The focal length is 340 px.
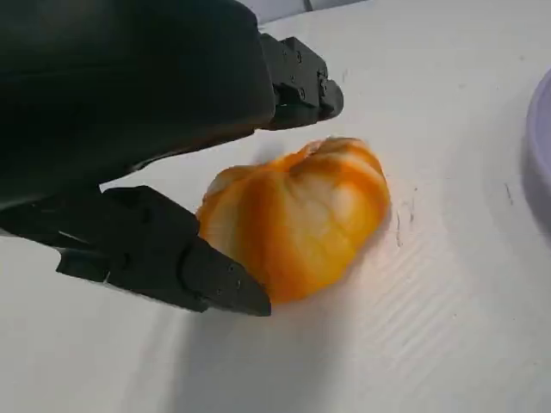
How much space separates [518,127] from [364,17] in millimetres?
217

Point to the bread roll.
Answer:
[296,215]

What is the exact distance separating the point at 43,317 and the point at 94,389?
0.083 meters

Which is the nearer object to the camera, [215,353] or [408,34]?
[215,353]

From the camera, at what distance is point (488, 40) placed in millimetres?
246

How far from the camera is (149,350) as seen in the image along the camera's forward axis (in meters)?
0.183

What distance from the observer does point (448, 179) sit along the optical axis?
0.599 feet

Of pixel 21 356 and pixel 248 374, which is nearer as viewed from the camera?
pixel 248 374

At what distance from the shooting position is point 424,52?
266 mm

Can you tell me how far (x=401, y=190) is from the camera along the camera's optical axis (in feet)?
0.618

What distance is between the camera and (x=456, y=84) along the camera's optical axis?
22.9 cm

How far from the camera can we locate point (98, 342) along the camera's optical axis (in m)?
0.199

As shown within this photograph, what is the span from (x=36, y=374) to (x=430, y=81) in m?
0.318

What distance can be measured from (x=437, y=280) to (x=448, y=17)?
0.809 feet

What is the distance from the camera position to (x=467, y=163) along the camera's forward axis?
0.184 m

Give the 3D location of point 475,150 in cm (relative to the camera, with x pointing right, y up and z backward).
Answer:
(10.9, 3.2, -18.8)

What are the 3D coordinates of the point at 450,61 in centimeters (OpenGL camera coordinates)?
(12.5, 10.8, -24.7)
